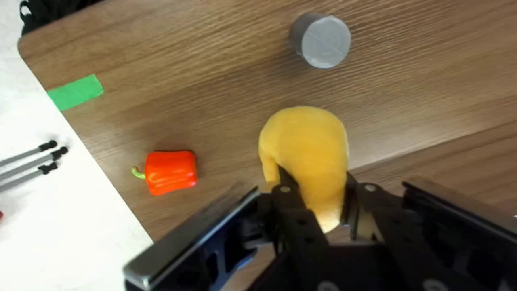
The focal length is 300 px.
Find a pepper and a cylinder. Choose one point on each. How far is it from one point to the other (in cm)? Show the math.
Pepper: at (171, 171), depth ≈ 35.3 cm
Cylinder: at (326, 42), depth ≈ 24.9 cm
Gap in the image plane ≈ 19.9 cm
Depth gap = 35.3 - 24.9 = 10.4 cm
Straight-line distance = √(gap in the image plane² + depth gap²) = √(19.9² + 10.4²) = 22.5 cm
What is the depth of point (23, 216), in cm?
127.2
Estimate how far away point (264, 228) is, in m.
0.12
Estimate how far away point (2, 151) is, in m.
1.12
